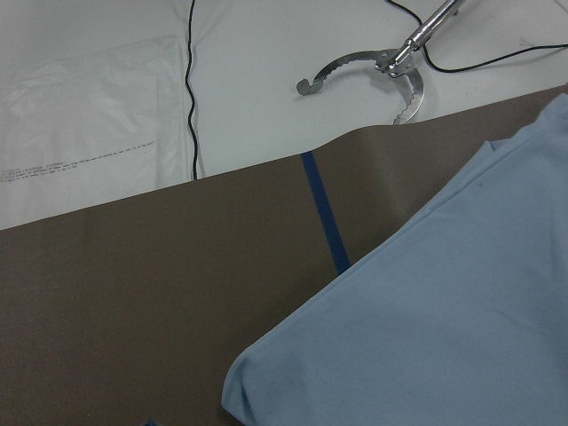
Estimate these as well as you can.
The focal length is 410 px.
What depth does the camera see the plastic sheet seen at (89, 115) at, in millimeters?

roughly 571 mm

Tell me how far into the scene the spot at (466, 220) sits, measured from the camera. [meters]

roughly 0.293 m

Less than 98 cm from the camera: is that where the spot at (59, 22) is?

yes

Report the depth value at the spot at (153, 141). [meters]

roughly 0.529 m

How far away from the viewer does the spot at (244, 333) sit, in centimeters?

roughly 27.6 cm

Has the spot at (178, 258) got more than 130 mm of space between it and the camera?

yes

